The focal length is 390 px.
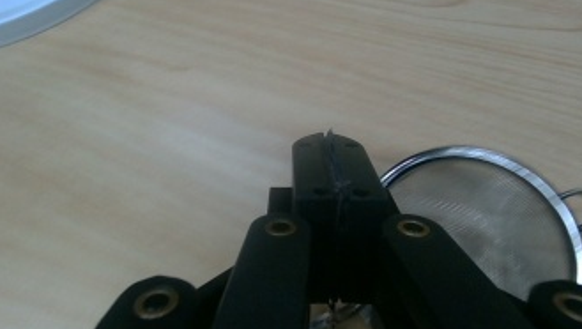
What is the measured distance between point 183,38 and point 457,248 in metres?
0.17

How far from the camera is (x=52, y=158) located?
16.7cm

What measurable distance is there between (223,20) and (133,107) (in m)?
0.07

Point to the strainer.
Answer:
(496, 211)

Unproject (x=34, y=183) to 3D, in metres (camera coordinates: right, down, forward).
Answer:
(-0.109, 0.008, 0.162)

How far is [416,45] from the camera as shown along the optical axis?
0.627ft

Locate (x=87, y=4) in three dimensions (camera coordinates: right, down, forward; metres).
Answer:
(-0.114, -0.090, 0.209)

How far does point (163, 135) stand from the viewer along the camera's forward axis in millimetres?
171

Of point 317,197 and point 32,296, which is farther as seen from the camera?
point 32,296

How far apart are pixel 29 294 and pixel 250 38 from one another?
0.482 feet

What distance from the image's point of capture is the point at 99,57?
19.3 cm

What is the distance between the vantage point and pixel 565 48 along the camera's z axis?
7.37 inches

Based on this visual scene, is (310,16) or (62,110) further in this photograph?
(310,16)

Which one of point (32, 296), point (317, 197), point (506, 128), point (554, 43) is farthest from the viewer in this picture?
point (554, 43)

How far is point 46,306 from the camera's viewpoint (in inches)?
5.46

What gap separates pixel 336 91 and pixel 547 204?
0.326 ft

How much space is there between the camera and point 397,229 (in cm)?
7.4

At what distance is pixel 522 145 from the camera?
0.16 meters
